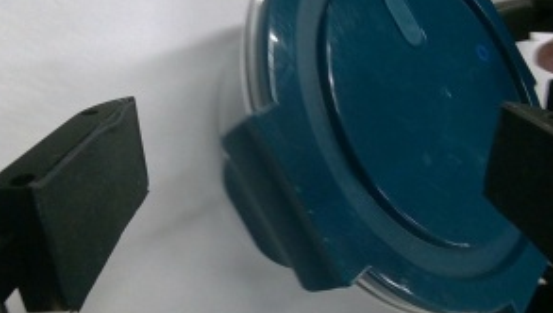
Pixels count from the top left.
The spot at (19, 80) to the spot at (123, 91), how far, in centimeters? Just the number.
3.3

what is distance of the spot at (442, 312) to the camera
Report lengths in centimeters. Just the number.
11.9

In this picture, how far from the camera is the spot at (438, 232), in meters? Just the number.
0.124

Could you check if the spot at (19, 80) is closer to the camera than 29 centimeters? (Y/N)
Y

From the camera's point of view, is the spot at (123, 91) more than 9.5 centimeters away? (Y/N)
Y

